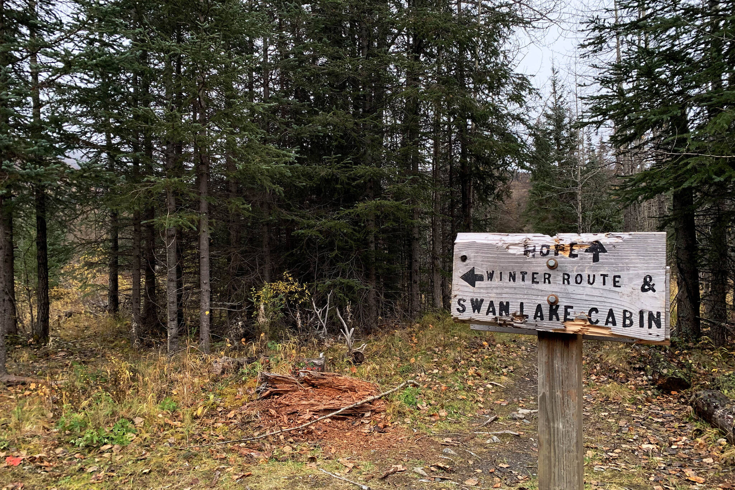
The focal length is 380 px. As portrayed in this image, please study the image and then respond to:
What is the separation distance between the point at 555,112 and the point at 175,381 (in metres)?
22.8

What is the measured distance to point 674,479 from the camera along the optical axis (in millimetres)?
4078

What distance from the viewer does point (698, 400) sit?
545cm

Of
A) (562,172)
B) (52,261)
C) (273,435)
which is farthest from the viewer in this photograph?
(562,172)

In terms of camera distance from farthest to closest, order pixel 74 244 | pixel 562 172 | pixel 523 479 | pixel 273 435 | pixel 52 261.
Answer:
pixel 562 172
pixel 52 261
pixel 74 244
pixel 273 435
pixel 523 479

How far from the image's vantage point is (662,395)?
6402 mm

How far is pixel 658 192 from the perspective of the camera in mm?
7152

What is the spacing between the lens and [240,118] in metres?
7.62

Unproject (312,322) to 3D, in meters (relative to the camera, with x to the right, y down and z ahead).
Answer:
(-1.48, 2.07, 10.12)

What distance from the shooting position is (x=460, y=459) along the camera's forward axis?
4.63 m

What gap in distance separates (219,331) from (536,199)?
53.5 ft

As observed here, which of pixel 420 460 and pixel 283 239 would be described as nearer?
pixel 420 460

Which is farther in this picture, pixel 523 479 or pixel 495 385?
pixel 495 385

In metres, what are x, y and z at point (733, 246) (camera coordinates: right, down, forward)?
(8.08, 0.04, 8.36)

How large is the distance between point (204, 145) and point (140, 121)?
4.72 ft

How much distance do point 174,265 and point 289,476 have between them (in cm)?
562

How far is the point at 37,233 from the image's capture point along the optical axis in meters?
10.5

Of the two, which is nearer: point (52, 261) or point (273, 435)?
point (273, 435)

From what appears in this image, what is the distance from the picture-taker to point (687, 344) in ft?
26.8

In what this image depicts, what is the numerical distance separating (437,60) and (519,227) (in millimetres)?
21861

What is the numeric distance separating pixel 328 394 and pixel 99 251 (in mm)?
9308

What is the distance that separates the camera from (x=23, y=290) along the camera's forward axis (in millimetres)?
13688

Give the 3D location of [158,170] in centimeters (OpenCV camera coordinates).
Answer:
(-555, -197, 1005)
